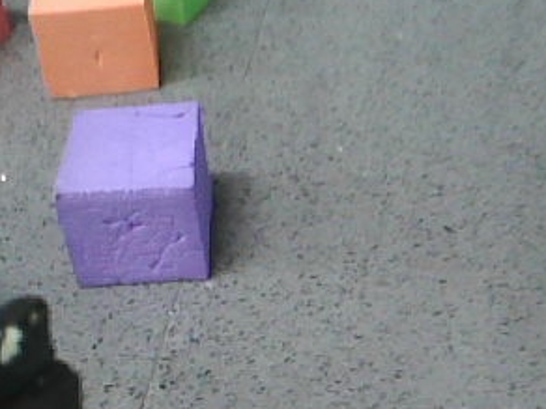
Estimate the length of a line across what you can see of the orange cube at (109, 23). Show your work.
Physical span ≈ 6.4 cm
Edges: (34, 30), (153, 20)
Span in the image = √((153 − 34)² + (30 − 20)²) = 119 px
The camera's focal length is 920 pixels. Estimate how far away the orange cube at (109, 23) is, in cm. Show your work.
Distance from the camera = focal length × physical span ÷ span in the image = 920 × 6.4 ÷ 119 = 49.5 cm
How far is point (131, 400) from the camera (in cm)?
37.8
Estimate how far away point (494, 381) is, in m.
0.38
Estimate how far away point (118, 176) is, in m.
0.40
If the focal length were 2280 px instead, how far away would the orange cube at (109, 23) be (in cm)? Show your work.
Distance from the camera = focal length × physical span ÷ span in the image = 2280 × 6.4 ÷ 119 = 122.6 cm
